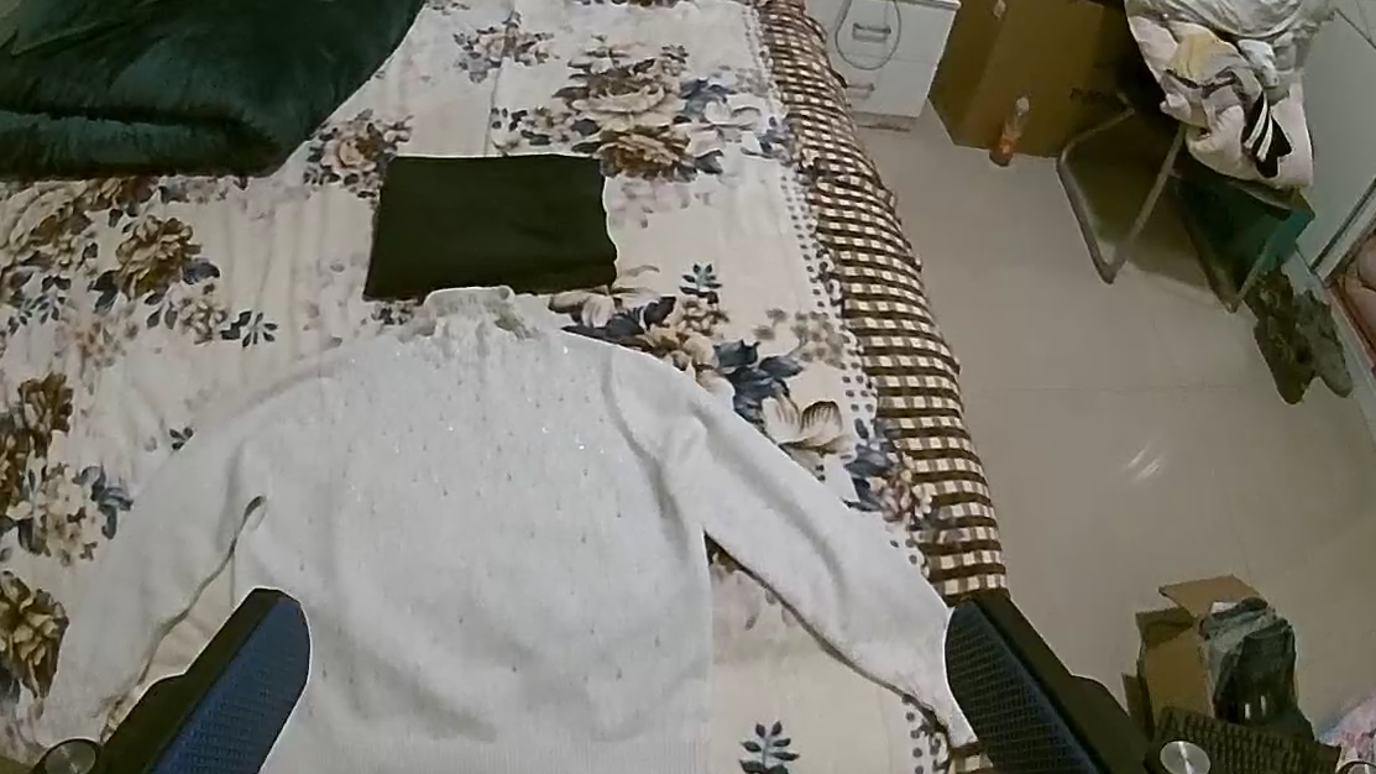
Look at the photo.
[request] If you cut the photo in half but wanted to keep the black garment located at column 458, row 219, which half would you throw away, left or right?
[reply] right
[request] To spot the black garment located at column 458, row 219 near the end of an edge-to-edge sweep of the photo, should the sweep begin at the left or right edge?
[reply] right
